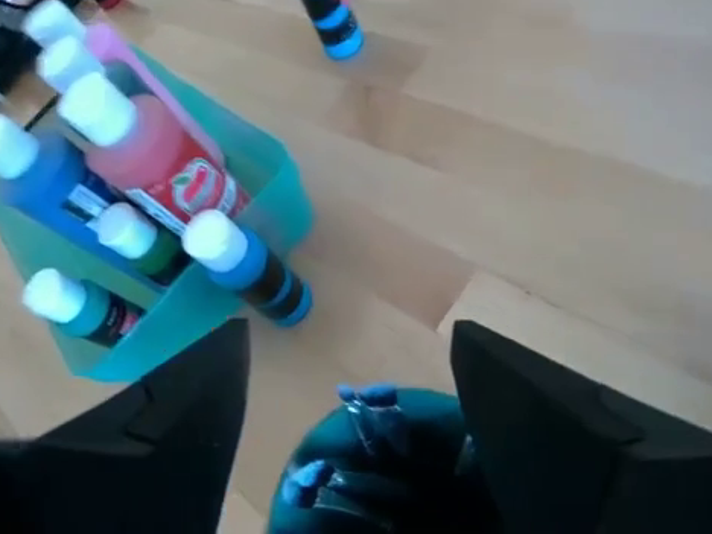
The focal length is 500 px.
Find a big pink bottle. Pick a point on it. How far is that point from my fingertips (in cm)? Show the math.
Where the fingertips would meet: pixel (357, 341), depth ~ 10.9 cm
Big pink bottle: pixel (148, 155), depth ~ 24.4 cm
Forward = object depth - fingertip depth = 24.4 - 10.9 = 13.5 cm
Right of the fingertips ~ -9.0 cm
Down from the fingertips ~ -6.8 cm
Total distance = sqrt(forward**2 + right**2 + down**2) = sqrt(13.5**2 + (-9.0)**2 + (-6.8)**2) = 17.6 cm
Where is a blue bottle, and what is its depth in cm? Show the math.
Pixel: (248, 270)
Opposite edges: (228, 288), (269, 247)
Size in pixels = sqrt((269 - 228)**2 + (288 - 247)**2) = 58 px
Actual size ~ 3.2 cm
Depth = focal length * actual size / size in pixels = 500 * 3.2 / 58 = 27.6 cm
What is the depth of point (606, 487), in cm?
6.0
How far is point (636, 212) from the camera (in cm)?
26.6
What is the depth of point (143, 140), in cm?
24.1
